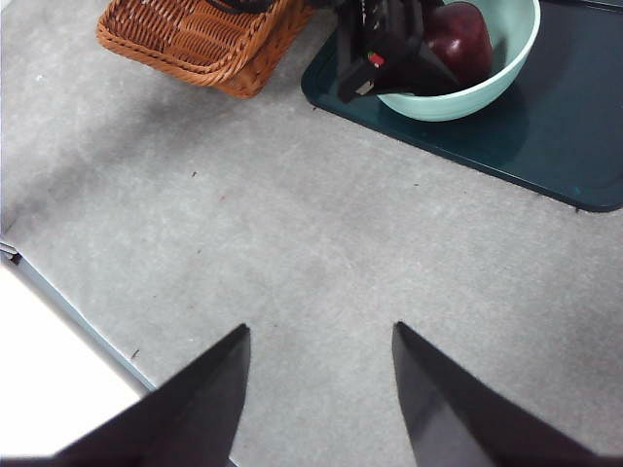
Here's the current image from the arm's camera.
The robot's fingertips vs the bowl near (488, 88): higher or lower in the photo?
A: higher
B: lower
B
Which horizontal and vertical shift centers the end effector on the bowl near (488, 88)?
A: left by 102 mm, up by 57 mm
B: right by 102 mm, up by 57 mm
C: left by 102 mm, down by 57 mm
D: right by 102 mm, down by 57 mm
B
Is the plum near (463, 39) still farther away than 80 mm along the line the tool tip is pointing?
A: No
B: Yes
B
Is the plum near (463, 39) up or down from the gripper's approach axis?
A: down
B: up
B
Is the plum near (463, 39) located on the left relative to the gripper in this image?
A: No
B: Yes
A
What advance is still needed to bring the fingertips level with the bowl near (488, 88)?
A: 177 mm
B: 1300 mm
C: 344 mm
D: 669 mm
A
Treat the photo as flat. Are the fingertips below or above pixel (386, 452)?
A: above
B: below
A
